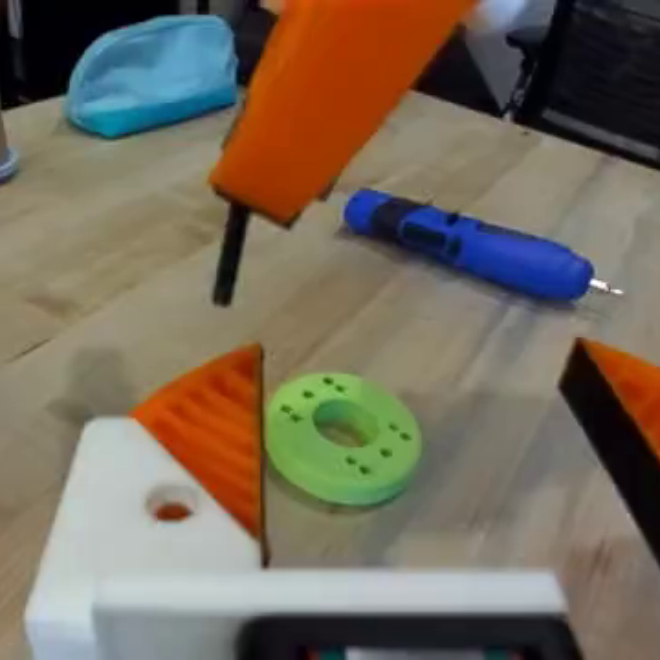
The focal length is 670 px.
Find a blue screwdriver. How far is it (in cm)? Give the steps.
Location: (523, 263)
Endpoints: (347, 207), (622, 293)
Size in pixels = √((622 - 347)² + (293 - 207)²) = 288 px
Actual size ≈ 24.2 cm
Distance from the camera = focal length × actual size / size in pixels = 670 × 24.2 / 288 = 56.3 cm
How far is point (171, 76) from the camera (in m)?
0.713
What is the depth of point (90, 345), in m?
0.428
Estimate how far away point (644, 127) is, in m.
1.510
